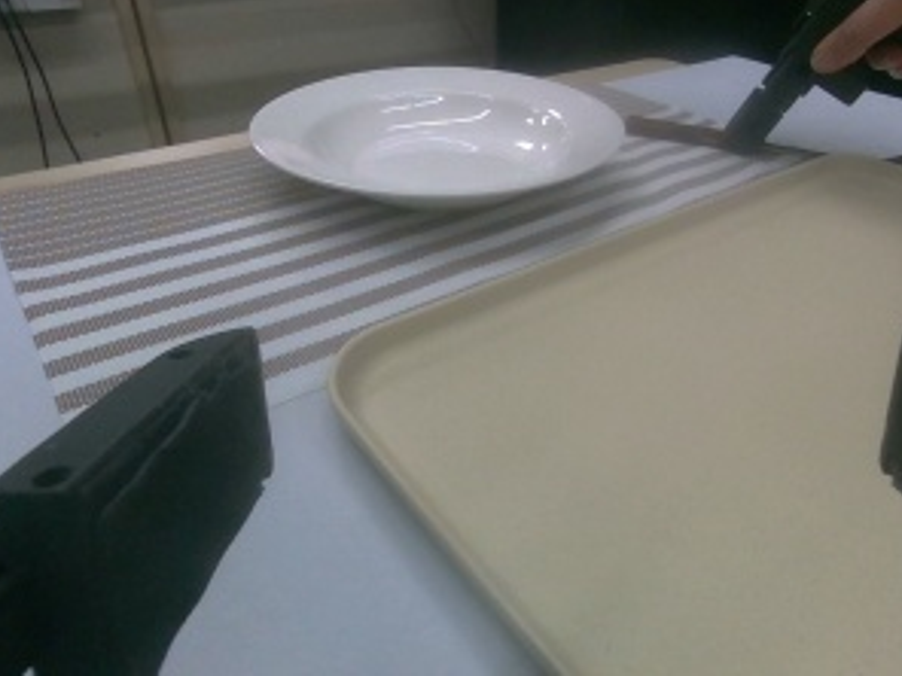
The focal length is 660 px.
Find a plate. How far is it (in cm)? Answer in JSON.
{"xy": [434, 129], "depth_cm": 43.9}
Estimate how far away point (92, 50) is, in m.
1.237
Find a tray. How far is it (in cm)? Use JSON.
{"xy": [714, 357], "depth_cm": 25.7}
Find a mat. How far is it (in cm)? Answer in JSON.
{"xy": [169, 232], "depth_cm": 33.1}
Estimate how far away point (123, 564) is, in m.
0.061
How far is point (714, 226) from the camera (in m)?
0.348
